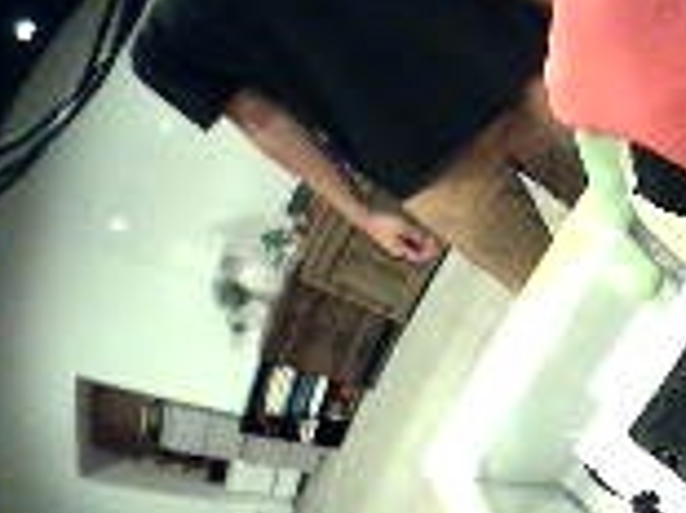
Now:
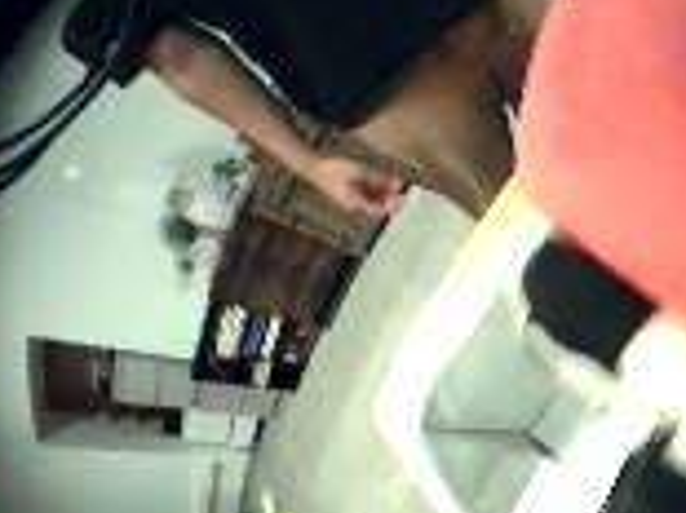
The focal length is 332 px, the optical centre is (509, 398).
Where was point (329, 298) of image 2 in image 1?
[373, 362]
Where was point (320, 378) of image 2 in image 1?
[363, 437]
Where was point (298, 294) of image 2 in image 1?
[344, 358]
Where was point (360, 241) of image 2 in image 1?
[401, 310]
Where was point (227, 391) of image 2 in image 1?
[273, 444]
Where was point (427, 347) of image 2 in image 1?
[472, 413]
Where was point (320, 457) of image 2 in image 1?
[363, 512]
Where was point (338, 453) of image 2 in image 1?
[380, 508]
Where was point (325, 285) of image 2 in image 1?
[368, 350]
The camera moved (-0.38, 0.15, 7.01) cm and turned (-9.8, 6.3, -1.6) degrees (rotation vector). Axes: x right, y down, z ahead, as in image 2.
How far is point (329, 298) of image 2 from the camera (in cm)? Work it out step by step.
Same point in image 1: (373, 362)
Lens distortion: too large to triangulate
Depth ≈ 200.3 cm
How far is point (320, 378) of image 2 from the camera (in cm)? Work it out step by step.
Same point in image 1: (363, 437)
Lens distortion: too large to triangulate
Depth ≈ 207.6 cm
